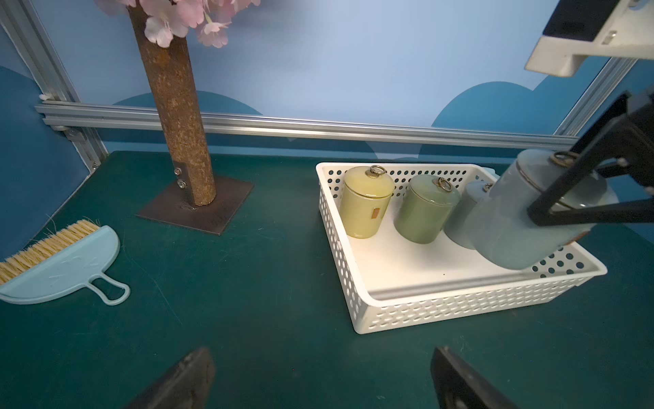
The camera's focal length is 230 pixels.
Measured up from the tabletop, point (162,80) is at 18.0cm.
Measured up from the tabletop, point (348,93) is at 12.2cm.
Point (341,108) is 9.0cm above the tabletop.
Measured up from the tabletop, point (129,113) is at 7.7cm.
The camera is 26.9cm above the tabletop.
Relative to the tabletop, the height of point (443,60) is 20.1cm.
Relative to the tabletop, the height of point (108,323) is 0.0cm.
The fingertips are 16.8cm off the tabletop.
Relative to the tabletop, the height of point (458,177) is 5.2cm.
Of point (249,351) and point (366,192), point (366,192) is higher.
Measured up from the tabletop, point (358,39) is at 21.5cm.
